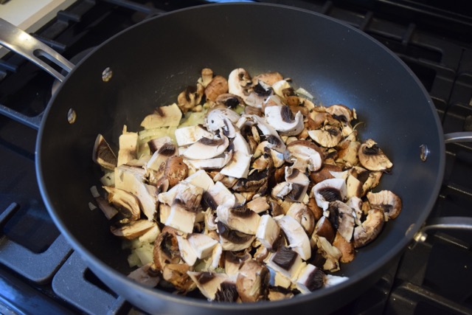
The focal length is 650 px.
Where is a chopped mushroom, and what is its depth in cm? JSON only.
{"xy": [252, 281], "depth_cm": 43.2}
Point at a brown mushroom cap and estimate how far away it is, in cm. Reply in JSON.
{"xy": [369, 228], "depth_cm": 47.6}
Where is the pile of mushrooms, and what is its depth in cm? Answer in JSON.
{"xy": [245, 190], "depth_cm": 51.0}
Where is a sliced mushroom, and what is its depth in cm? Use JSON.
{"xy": [137, 188], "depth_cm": 50.6}
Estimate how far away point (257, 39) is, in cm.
59.2
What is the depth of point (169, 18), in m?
0.56
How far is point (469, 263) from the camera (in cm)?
48.1
